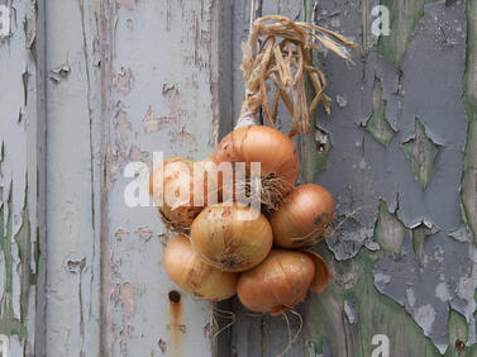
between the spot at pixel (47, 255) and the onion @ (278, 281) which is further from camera The farther one is the spot at pixel (47, 255).
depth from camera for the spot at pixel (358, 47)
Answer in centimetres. Maybe 73.8cm.
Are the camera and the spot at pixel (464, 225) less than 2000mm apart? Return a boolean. True
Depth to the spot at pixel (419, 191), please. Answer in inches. 28.5in, roughly.
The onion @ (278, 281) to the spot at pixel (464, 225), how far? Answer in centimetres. About 18.3cm, straight-line.
